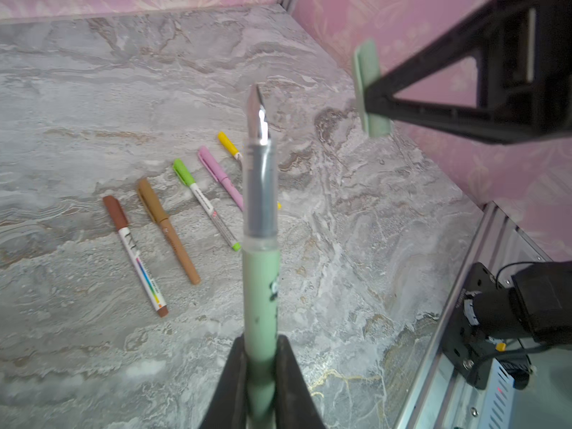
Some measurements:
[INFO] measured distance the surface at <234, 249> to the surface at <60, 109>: 0.283 m
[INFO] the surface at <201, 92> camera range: 0.394 m
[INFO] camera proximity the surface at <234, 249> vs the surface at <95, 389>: the surface at <95, 389>
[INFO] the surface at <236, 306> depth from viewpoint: 0.275 m
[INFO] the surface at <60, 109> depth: 0.283 m
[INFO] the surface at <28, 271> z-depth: 0.207 m
